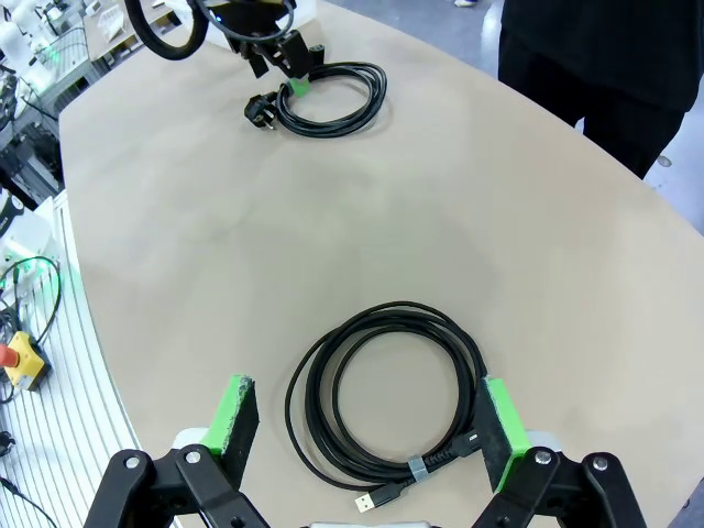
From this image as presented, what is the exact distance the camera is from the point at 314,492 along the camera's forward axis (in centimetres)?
28.9

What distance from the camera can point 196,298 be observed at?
0.393m

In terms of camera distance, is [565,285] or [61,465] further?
[61,465]

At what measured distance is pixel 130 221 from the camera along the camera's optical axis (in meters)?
0.467

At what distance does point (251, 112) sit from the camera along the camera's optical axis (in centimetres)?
48.0

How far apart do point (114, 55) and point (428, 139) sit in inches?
69.49

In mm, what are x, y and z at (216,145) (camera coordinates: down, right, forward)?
(-172, -186, 500)

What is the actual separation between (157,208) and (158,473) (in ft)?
1.483

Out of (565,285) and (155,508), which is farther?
(565,285)

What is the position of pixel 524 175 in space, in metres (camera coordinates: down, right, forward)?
(-0.105, 0.184, 0.395)

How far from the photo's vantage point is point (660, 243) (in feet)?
1.081

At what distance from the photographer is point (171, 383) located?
35.4 centimetres

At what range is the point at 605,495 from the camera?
7.0cm

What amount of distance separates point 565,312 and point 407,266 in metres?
0.154

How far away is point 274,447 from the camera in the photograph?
312mm

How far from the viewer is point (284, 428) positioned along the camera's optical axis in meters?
0.319

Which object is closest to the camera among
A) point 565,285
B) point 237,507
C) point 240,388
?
point 237,507

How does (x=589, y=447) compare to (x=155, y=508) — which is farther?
(x=589, y=447)

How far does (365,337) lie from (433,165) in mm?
206

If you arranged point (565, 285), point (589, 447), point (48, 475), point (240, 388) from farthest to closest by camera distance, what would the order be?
point (48, 475)
point (565, 285)
point (589, 447)
point (240, 388)

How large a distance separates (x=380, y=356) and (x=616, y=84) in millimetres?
531

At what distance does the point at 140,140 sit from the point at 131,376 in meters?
0.387

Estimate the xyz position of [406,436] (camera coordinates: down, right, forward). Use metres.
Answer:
(0.131, 0.042, 0.300)
